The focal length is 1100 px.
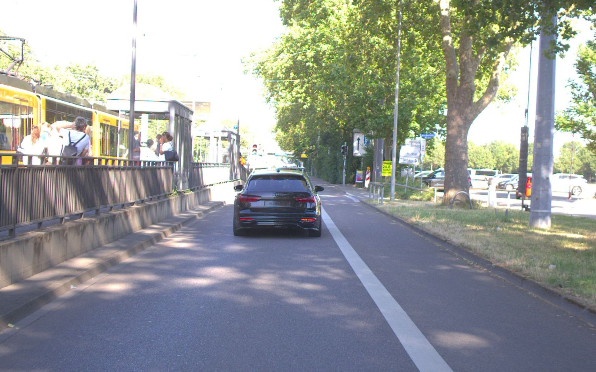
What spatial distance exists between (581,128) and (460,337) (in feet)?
177

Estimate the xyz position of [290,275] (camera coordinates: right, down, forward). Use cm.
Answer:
(-10, 121, 1497)

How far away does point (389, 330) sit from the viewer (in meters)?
10.1

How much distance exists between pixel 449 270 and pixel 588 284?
3298 mm

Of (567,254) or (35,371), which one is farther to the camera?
(567,254)

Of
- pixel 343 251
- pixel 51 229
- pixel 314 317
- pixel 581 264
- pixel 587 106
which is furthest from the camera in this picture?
pixel 587 106

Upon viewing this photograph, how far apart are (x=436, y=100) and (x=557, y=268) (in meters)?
47.3

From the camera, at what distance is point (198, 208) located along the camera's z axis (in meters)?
33.1

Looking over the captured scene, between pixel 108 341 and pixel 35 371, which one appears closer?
pixel 35 371

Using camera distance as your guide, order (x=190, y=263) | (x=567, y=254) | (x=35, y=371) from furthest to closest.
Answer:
(x=567, y=254) → (x=190, y=263) → (x=35, y=371)

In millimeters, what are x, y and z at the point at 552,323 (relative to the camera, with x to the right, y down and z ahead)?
(2507, 1348, 10806)

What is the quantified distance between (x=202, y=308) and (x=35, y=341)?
100 inches

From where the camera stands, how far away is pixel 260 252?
18.7 m

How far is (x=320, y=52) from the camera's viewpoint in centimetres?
7403

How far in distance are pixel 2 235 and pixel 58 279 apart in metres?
1.01

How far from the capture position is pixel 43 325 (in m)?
10.2

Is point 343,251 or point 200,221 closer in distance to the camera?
point 343,251

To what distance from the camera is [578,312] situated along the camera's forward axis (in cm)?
1151

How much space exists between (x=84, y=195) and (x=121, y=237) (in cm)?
277

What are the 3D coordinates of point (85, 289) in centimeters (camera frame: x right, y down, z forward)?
(-251, 122, 1297)

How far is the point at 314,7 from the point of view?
130ft

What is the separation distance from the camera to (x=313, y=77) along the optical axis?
7816 centimetres

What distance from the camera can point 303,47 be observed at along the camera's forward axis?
77.0 m
